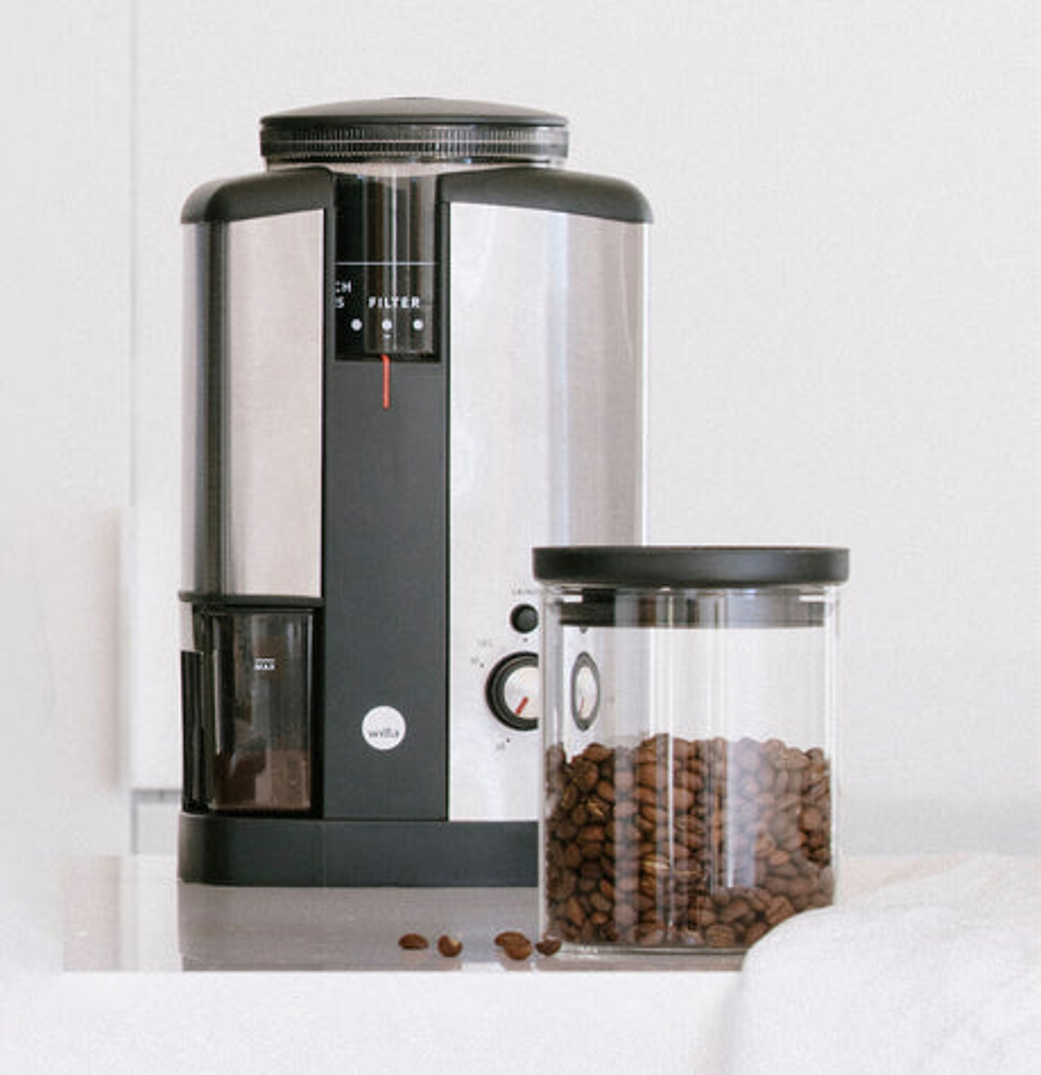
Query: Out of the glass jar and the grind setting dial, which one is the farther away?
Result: grind setting dial
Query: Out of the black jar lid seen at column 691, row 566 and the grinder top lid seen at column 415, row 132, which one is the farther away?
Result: grinder top lid
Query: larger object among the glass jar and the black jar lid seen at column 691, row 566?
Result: glass jar
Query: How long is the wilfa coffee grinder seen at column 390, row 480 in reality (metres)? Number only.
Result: 0.29
